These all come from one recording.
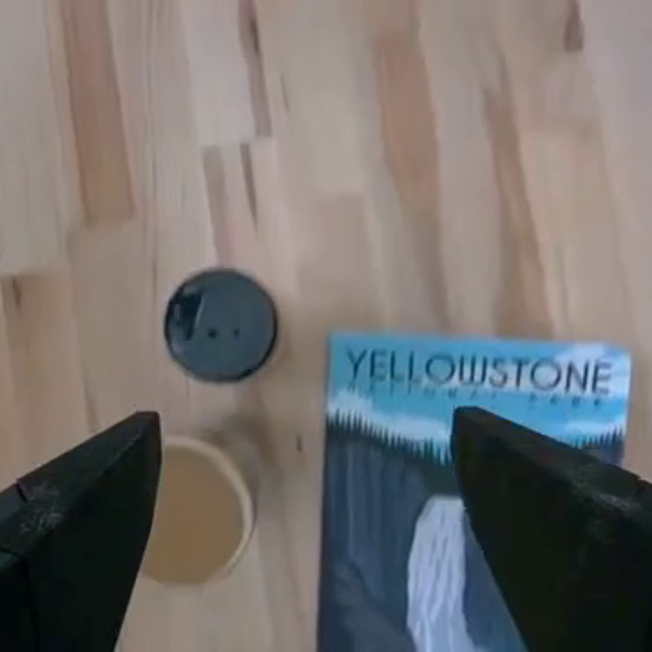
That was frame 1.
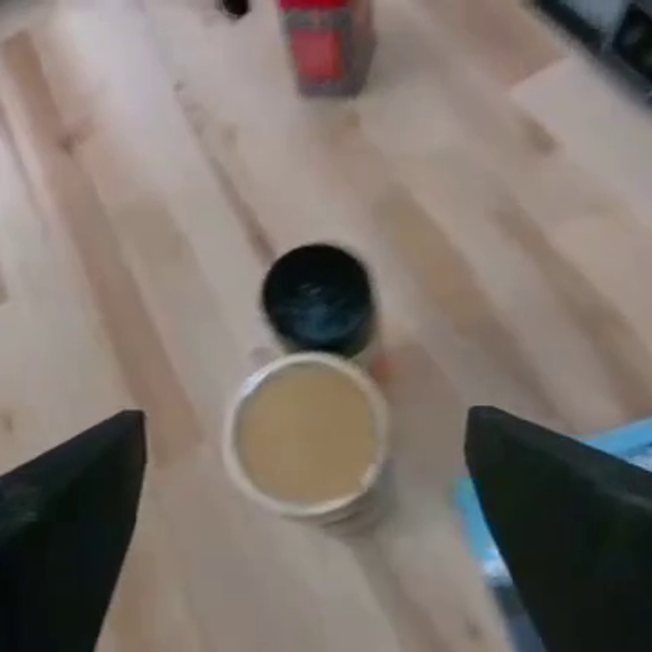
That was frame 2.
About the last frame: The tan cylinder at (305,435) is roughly 57 millimetres across.
